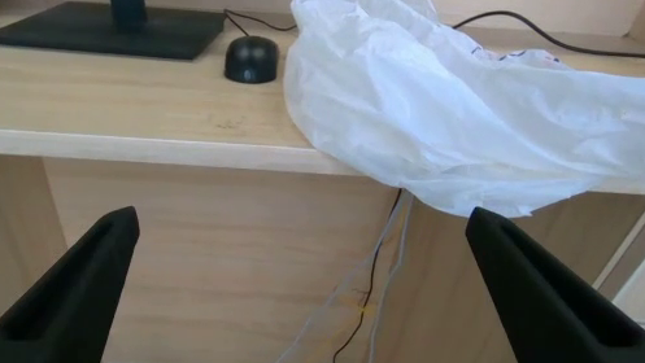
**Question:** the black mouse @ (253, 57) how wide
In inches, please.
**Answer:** 1.9

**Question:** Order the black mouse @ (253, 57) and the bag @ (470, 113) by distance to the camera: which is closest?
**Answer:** bag

